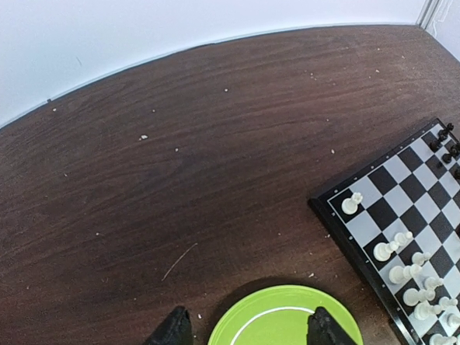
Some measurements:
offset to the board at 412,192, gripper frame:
right 0.202 metres, down 0.038 metres, forward 0.191 metres
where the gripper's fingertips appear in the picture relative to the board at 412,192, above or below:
below
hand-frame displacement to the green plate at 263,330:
right 0.014 metres, down 0.134 metres, forward 0.084 metres
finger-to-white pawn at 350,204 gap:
0.210 metres
